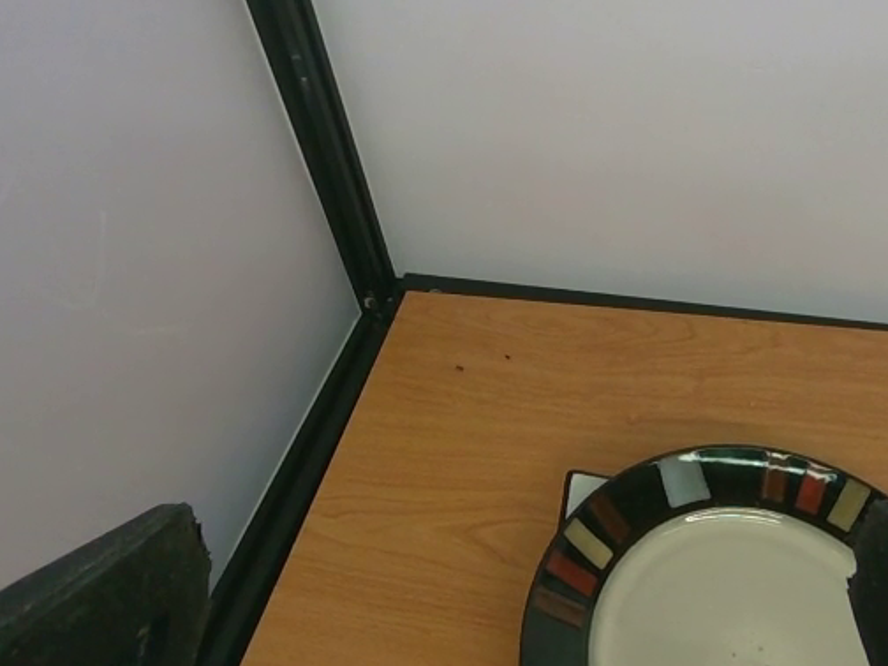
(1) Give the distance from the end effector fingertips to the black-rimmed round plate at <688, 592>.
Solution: 11.6 in
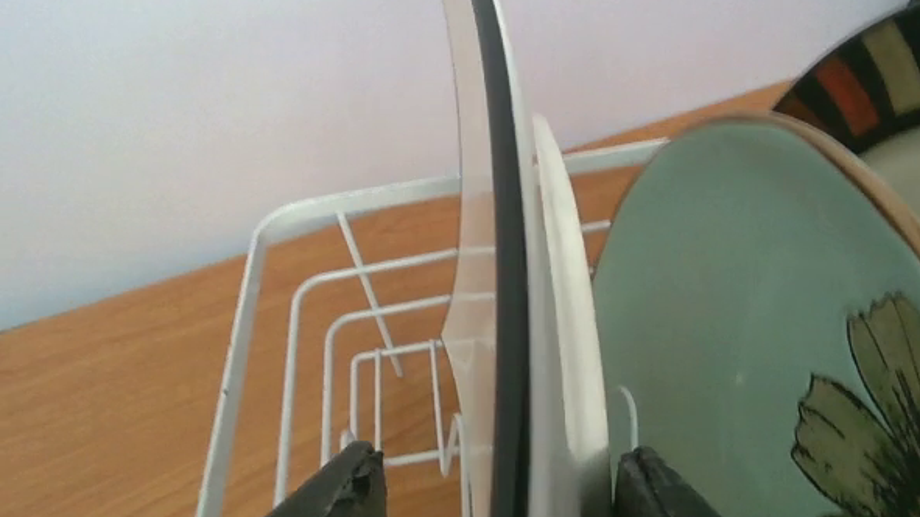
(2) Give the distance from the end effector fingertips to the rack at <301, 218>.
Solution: 7.7 in
